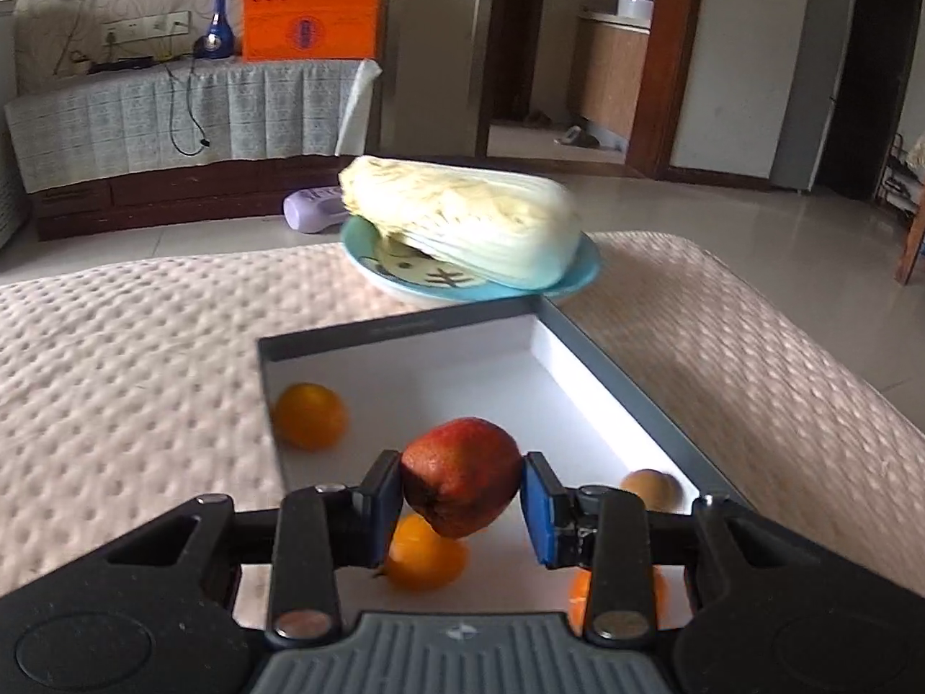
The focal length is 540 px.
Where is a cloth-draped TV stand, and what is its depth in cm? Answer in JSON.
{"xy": [273, 115], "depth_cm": 141.5}
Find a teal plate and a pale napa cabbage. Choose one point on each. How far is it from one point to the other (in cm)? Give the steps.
Teal plate: pixel (584, 280), depth: about 37.7 cm
Pale napa cabbage: pixel (465, 223), depth: about 37.3 cm
Gap in the image plane: about 9.4 cm
Depth gap = 37.7 - 37.3 = 0.4 cm
Distance = sqrt(gap in the image plane^2 + depth gap^2) = sqrt(9.4^2 + 0.4^2) = 9.4 cm
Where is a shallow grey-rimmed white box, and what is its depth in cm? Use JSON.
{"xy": [617, 385], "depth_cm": 26.9}
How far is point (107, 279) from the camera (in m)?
0.372
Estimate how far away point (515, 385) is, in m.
0.312
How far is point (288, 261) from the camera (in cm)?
40.9
